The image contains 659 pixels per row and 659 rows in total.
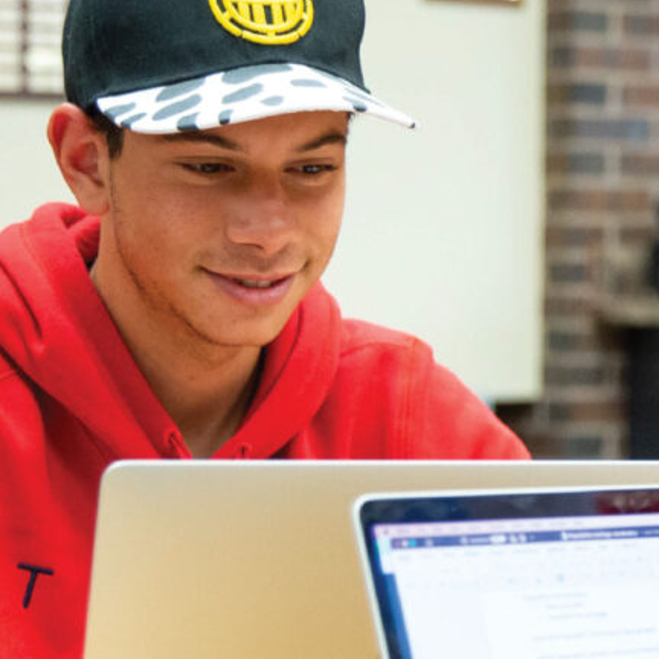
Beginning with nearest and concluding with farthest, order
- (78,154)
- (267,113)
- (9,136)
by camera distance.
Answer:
1. (267,113)
2. (78,154)
3. (9,136)

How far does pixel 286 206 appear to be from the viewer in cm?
146

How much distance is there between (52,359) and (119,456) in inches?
4.2

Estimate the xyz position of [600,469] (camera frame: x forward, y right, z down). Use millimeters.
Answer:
(1088, 176, 91)

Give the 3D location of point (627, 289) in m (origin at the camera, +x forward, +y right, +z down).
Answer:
(4.17, 0.74, -0.10)

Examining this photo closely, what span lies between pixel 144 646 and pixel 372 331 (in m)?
0.77

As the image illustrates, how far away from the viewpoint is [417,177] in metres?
4.02

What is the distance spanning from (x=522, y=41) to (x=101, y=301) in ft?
9.03

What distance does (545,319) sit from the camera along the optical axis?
165 inches

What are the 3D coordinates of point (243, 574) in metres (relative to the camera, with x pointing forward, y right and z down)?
(1.01, -0.05, 0.15)

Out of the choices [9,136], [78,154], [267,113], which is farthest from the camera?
[9,136]

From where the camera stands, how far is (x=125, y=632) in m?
0.99

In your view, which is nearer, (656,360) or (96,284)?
(96,284)

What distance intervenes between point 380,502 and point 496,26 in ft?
10.9

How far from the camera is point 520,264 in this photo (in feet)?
13.6

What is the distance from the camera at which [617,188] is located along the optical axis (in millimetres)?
4136

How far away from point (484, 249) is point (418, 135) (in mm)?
332

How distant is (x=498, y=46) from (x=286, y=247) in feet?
8.95

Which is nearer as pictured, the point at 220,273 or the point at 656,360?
the point at 220,273

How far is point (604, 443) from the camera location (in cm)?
418

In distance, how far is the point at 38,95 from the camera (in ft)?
12.0

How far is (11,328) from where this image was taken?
1506 mm

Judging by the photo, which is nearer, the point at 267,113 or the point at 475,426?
the point at 267,113
